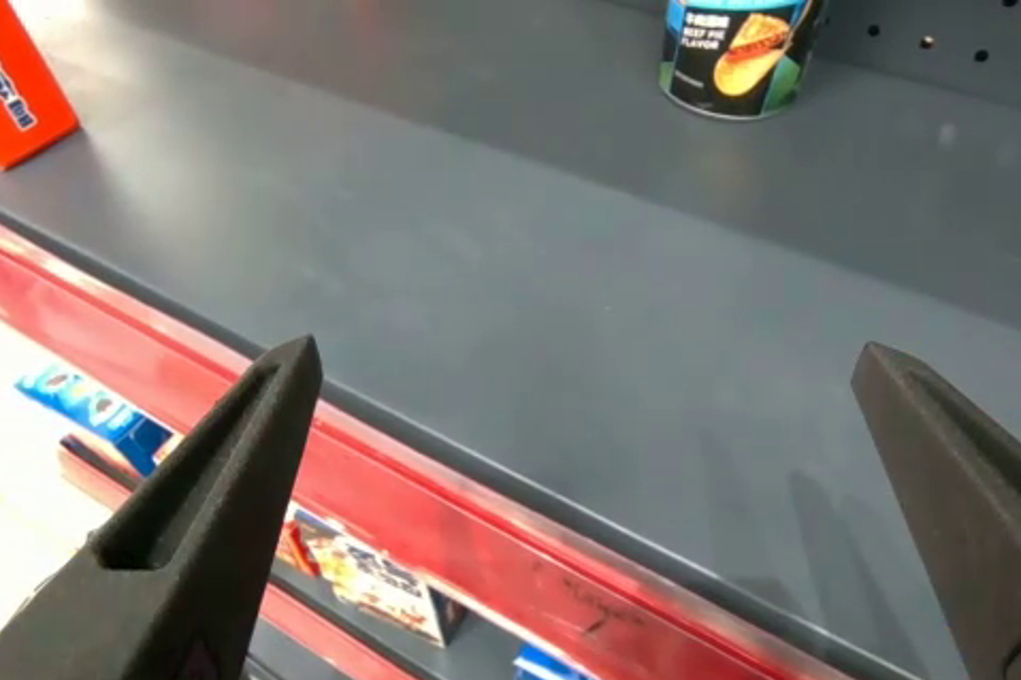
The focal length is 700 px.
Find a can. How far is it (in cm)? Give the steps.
Position in the image: (738, 41)
Endpoints: (661, 59), (806, 59)
Apparent size = 806 − 661 = 145 px
Actual size ≈ 6.4 cm
Distance = focal length × actual size ÷ apparent size = 700 × 6.4 ÷ 145 = 30.9 cm
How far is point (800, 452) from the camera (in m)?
0.207
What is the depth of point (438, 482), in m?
0.201
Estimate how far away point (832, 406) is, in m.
0.216
